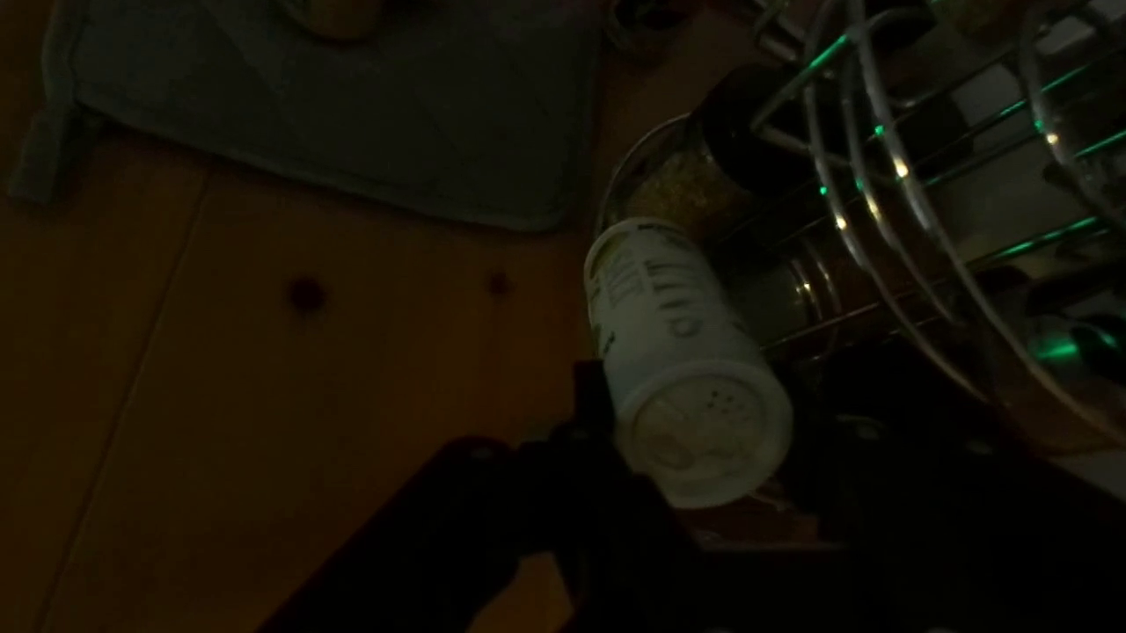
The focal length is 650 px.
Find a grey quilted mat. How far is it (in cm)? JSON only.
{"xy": [397, 149], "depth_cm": 26.9}
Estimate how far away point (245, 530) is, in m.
0.213
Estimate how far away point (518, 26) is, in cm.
31.3
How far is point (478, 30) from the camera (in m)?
0.303
